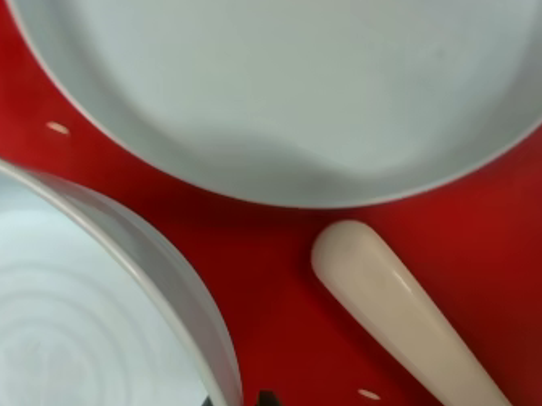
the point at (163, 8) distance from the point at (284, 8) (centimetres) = 3.8
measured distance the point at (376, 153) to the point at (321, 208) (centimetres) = 2.4
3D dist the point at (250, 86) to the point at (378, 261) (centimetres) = 6.7
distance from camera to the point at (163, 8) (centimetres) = 16.8
